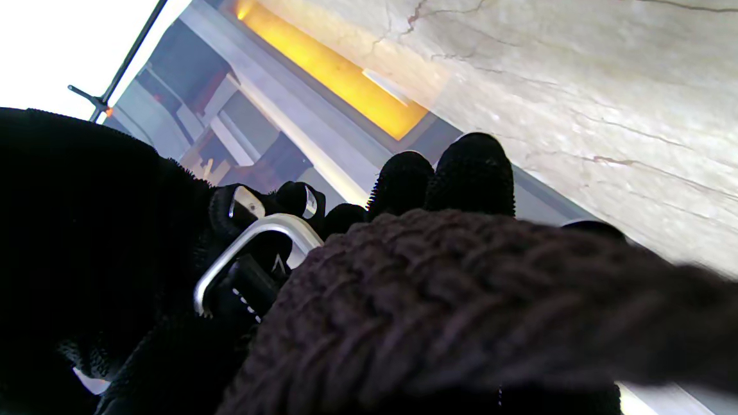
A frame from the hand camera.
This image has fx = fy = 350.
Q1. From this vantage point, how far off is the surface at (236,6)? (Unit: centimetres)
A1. 84.9

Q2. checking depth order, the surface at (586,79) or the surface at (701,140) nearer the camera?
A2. surface at (701,140)

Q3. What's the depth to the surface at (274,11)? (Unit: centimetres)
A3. 76.4

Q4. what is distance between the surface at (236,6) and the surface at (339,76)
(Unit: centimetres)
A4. 41.5

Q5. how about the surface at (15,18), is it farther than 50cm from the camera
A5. Yes

